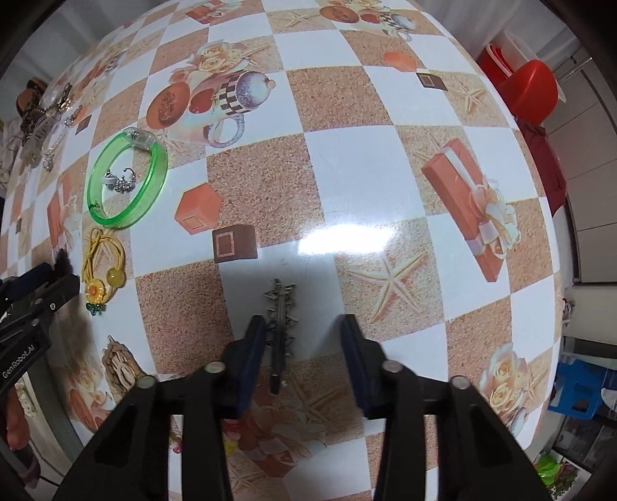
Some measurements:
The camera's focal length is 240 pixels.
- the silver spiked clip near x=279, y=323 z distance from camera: 0.123 m
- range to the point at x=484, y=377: 0.121 m
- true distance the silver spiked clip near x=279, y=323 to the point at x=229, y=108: 0.146 m
